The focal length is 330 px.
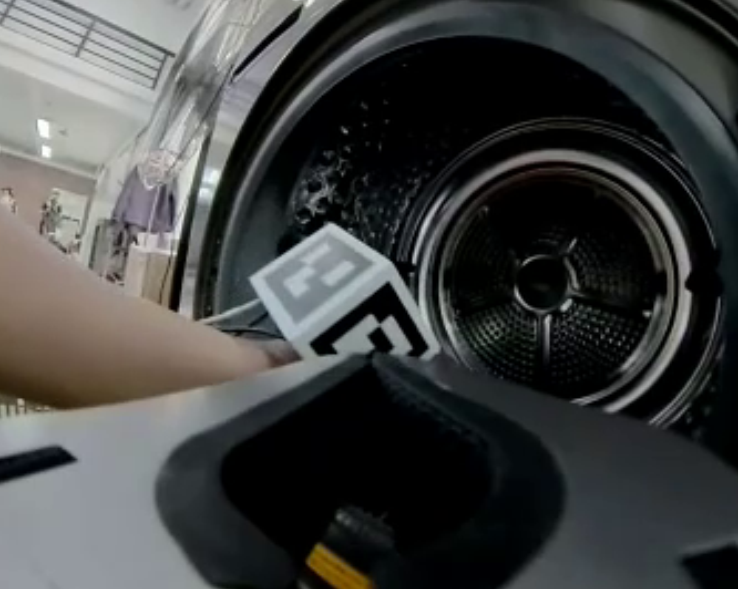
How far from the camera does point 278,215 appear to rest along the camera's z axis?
13.99 inches

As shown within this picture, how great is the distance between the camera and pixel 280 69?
26.0 cm

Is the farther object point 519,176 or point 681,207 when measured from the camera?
point 519,176

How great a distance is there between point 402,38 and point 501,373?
0.574m

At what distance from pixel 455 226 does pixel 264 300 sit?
0.546 meters

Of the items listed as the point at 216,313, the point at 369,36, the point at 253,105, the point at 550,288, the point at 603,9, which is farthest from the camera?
the point at 550,288

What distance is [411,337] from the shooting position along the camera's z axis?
0.602ft

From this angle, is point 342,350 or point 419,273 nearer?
point 342,350

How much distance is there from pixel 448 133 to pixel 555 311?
14.07 inches

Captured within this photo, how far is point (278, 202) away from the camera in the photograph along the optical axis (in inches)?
13.48

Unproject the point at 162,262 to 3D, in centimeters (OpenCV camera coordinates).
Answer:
(-68.9, -7.6, 103.0)

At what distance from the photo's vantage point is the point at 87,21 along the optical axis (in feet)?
8.353

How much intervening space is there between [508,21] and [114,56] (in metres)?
5.281

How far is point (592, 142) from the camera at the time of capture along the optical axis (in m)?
0.447

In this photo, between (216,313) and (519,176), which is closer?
(216,313)

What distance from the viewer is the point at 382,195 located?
577mm

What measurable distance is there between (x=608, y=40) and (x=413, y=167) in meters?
0.486

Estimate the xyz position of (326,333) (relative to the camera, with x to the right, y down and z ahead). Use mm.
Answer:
(-20, 19, 163)

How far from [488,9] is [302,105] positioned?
0.181 metres

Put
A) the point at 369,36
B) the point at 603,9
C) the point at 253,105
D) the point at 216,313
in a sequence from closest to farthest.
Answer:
the point at 603,9
the point at 369,36
the point at 253,105
the point at 216,313

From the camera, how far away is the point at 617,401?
17.99 inches

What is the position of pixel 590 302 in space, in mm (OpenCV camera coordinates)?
(355, 29, 498)

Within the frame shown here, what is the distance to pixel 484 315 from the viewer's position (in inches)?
24.93
